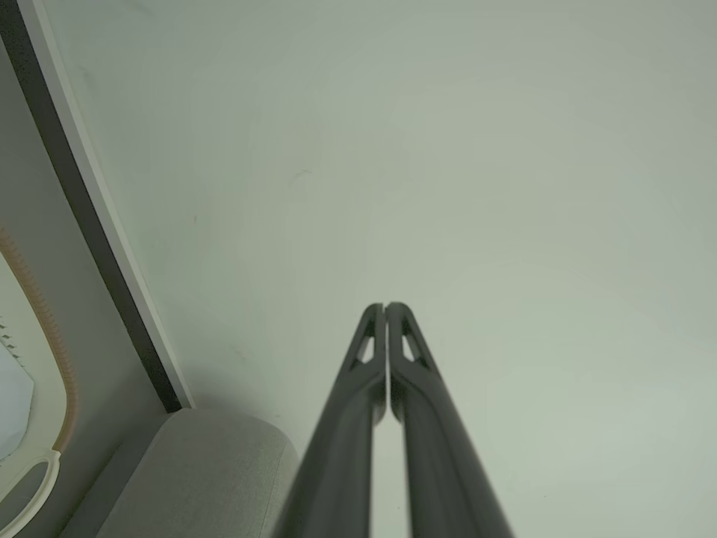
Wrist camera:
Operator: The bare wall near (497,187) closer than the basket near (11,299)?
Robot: no
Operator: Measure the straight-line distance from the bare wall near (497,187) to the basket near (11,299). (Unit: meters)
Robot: That's roughly 0.600 m.
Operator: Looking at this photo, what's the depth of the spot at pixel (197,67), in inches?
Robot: I'd say 19.1 in.
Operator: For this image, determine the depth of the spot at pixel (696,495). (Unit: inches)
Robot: It's roughly 33.5 in from the lens.
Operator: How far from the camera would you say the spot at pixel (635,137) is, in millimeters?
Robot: Depth: 474 mm.
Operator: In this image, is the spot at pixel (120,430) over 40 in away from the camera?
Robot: no
